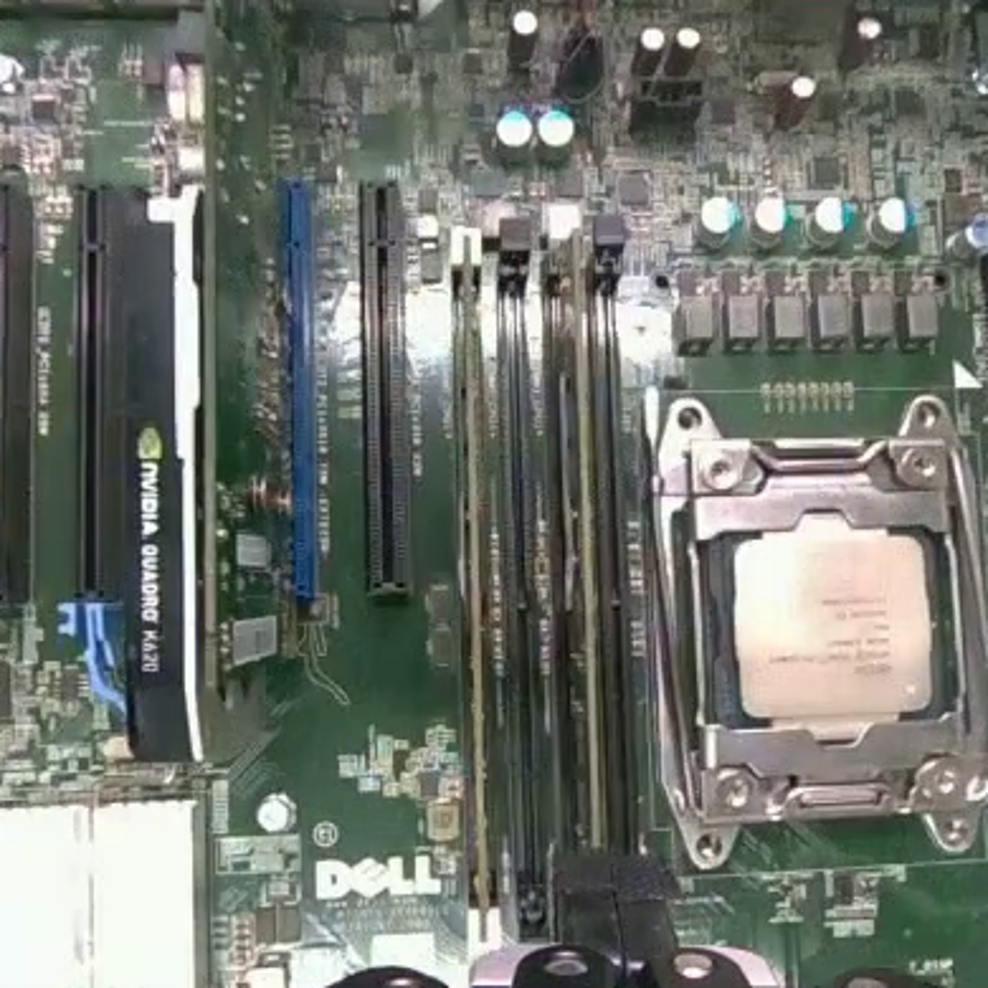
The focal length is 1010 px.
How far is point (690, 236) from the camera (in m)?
0.231
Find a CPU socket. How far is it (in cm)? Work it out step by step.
Pixel: (822, 632)
Edges: (652, 631), (986, 607)
Apparent size = √((986 − 652)² + (631 − 607)²) = 335 px
True size ≈ 7.7 cm
Depth = focal length × true size / apparent size = 1010 × 7.7 / 335 = 23.2 cm
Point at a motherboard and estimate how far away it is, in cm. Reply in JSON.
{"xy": [343, 472], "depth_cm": 22.1}
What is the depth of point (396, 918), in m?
0.214
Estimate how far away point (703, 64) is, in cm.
23.5
